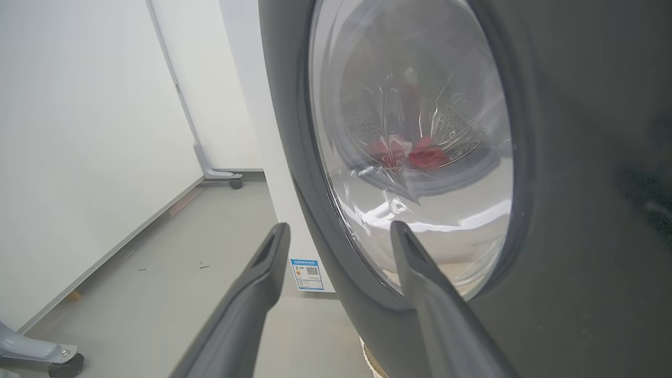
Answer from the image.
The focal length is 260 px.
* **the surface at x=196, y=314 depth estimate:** 618 millimetres.
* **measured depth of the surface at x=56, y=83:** 615 millimetres.
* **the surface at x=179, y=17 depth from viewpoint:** 860 millimetres.
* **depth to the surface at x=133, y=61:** 812 millimetres.
